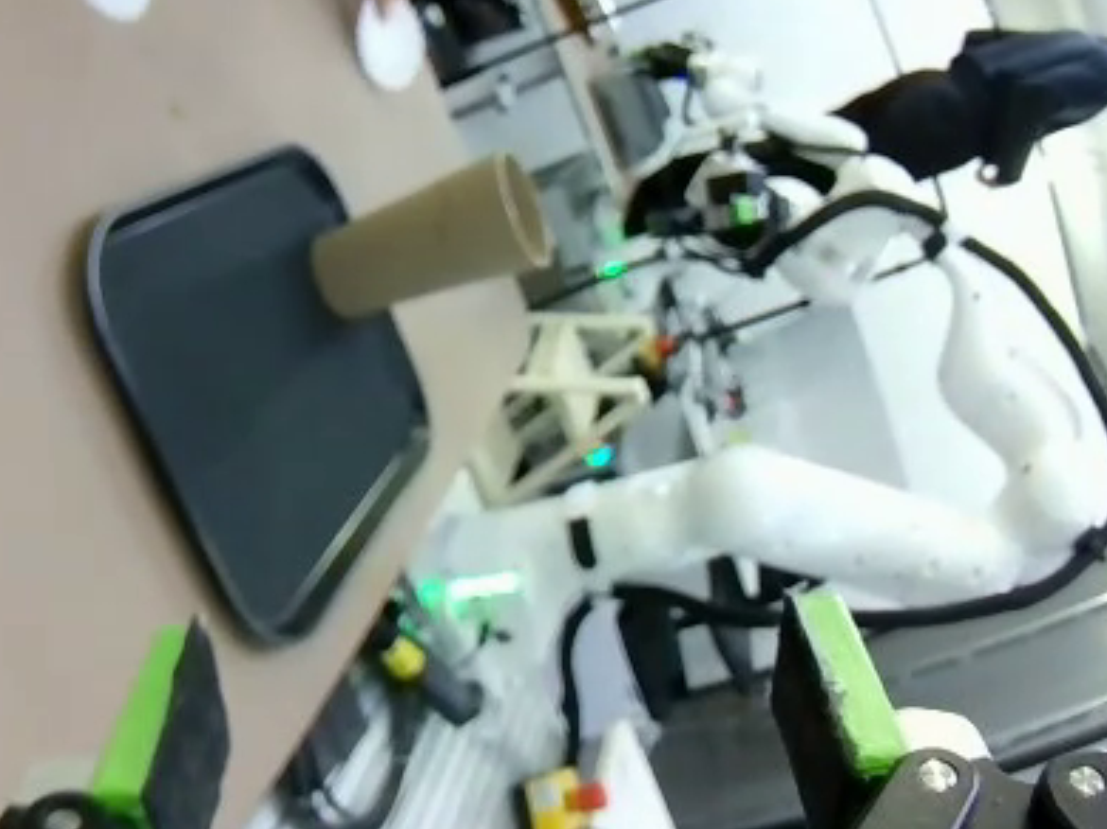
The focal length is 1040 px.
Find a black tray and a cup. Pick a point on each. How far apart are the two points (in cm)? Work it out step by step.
Black tray: pixel (276, 410), depth ≈ 64.6 cm
Cup: pixel (472, 225), depth ≈ 69.8 cm
Difference across the image ≈ 17.3 cm
Depth difference = 69.8 - 64.6 = 5.2 cm
Straight-line distance = √(difference across the image² + depth difference²) = √(17.3² + 5.2²) = 18.1 cm
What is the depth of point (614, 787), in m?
1.20
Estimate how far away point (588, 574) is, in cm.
105.7
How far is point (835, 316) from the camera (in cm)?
271.1
